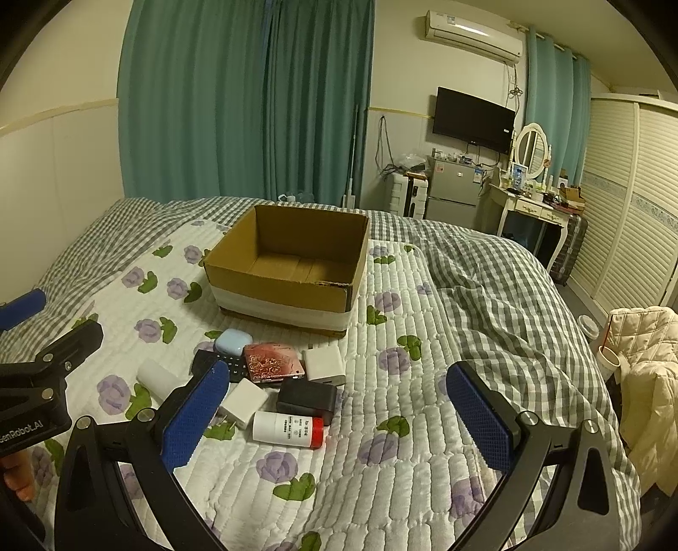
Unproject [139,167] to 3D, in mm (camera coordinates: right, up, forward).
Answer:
(-909, 535, 840)

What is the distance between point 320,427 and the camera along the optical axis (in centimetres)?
24.1

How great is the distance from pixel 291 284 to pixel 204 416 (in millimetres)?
243

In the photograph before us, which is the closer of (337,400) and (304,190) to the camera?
(337,400)

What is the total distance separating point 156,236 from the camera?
0.419 meters

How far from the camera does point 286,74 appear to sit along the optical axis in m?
1.719

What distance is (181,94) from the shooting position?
3.031ft

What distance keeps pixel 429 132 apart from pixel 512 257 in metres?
1.913

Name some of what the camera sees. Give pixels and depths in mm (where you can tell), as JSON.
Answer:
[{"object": "red cap", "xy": [318, 433], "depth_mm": 237}, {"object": "red patterned case", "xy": [273, 364], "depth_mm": 315}, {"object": "pale blue earbud case", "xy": [232, 340], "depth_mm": 340}, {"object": "black block", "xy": [307, 399], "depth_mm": 267}, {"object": "crumpled checked duvet", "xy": [487, 288], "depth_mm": 369}, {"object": "cream jacket", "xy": [644, 381]}]

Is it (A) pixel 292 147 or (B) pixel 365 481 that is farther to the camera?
(A) pixel 292 147

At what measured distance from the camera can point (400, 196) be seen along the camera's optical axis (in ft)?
5.753

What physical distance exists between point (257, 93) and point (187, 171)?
1.123 m

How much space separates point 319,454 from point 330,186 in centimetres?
228.3

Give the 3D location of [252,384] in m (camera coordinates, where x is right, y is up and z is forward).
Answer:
(-0.102, -0.118, 0.281)

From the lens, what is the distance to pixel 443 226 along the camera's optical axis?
66.5 centimetres

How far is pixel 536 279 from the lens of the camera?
0.331 m

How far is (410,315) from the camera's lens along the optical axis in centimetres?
38.2

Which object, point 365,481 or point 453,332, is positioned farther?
point 453,332
